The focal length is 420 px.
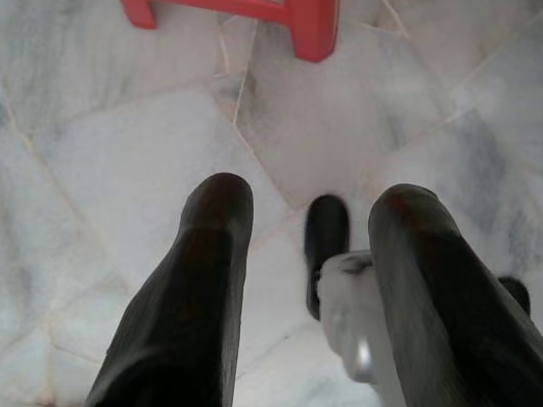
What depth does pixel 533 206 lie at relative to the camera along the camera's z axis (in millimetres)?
635

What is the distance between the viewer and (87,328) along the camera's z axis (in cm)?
68.0

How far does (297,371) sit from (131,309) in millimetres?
647

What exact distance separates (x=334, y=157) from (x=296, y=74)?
148mm

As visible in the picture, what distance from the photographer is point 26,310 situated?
2.249 ft

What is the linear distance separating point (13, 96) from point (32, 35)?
0.106 meters

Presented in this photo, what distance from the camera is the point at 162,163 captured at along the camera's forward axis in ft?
2.180

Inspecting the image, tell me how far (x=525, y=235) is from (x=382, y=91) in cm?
32.2

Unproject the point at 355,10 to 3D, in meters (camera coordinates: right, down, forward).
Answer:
(0.134, -0.308, 0.638)

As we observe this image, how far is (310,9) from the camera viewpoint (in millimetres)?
481

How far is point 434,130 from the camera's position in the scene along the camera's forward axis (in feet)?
2.094

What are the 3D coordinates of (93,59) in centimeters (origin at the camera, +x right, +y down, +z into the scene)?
(-29.0, -23.5, 66.6)

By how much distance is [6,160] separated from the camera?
2.230ft

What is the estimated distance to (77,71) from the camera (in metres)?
0.668

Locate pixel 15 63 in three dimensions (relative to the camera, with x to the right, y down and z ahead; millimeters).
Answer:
(-422, -230, 675)

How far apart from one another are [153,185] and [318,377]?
0.406 meters

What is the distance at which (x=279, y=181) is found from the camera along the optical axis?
2.151ft

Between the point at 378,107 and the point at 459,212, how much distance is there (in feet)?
0.687
